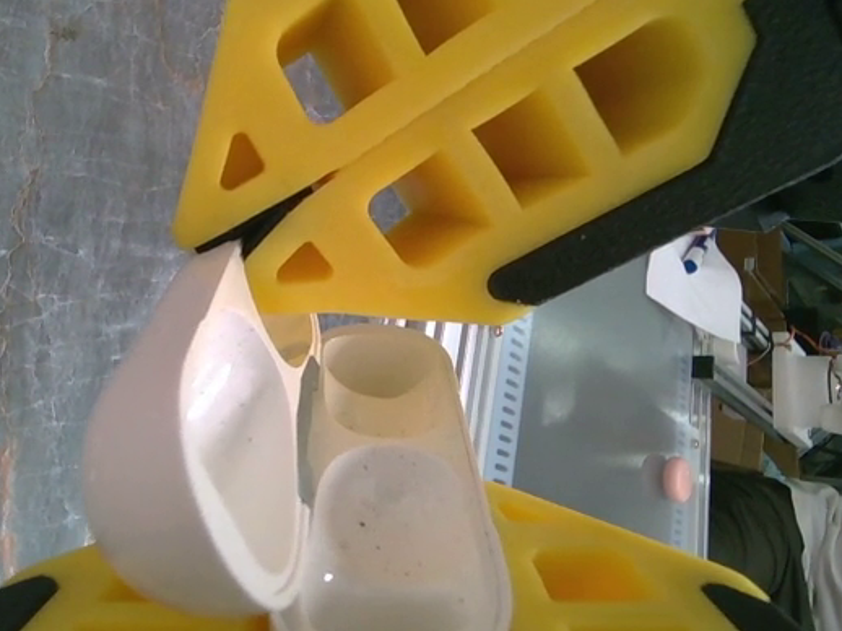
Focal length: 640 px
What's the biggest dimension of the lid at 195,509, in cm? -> around 3.6 cm
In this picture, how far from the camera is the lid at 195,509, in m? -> around 0.049 m
